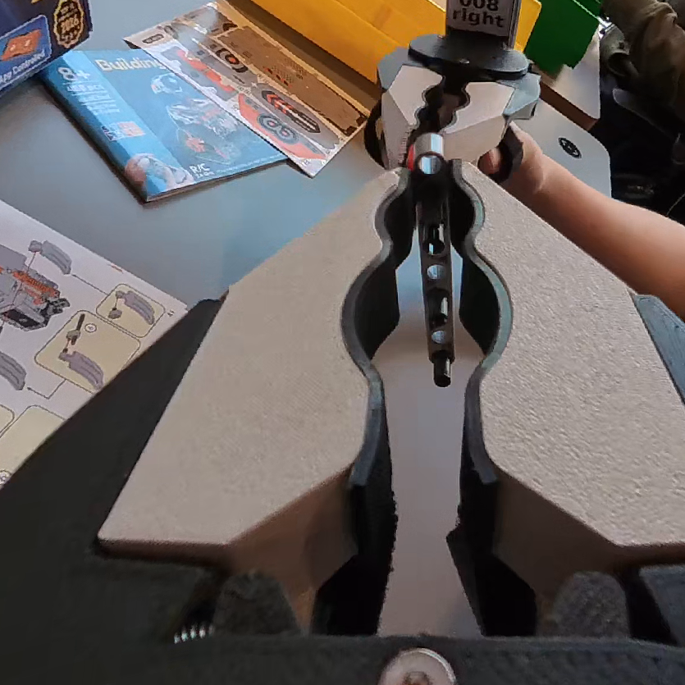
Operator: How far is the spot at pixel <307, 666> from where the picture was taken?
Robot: The camera sees the spot at pixel <307, 666> at a depth of 58 mm.
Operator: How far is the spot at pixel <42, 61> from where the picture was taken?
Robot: The camera sees the spot at pixel <42, 61> at a depth of 388 mm.
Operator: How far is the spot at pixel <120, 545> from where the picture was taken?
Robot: The camera sees the spot at pixel <120, 545> at a depth of 73 mm.
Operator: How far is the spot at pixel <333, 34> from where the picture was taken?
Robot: The camera sees the spot at pixel <333, 34> at a depth of 578 mm.
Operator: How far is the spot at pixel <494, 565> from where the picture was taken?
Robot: The camera sees the spot at pixel <494, 565> at a depth of 370 mm.
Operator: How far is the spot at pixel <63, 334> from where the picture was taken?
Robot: The camera sees the spot at pixel <63, 334> at a depth of 339 mm.
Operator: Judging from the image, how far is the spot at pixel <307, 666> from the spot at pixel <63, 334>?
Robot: The distance separating the spot at pixel <307, 666> and the spot at pixel <63, 334> is roughly 310 mm.
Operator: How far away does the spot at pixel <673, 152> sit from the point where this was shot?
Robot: The depth of the spot at pixel <673, 152> is 1054 mm.
